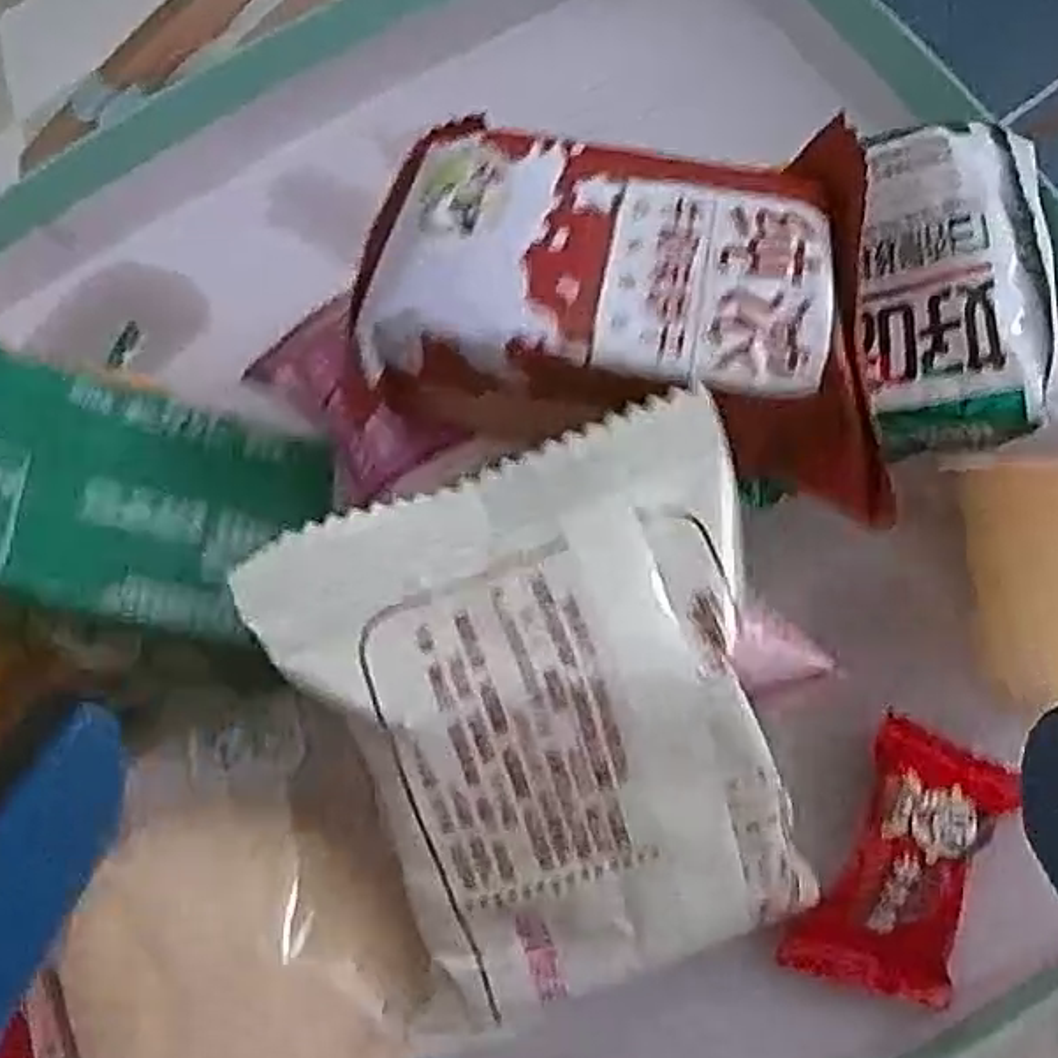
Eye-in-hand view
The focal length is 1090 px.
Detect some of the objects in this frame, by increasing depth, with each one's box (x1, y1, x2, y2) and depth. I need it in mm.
1. white snack packet: [232, 393, 817, 1033]; 136 mm
2. red candy wrapper: [776, 711, 1019, 1010]; 147 mm
3. red candy wrapper: [350, 116, 894, 525]; 150 mm

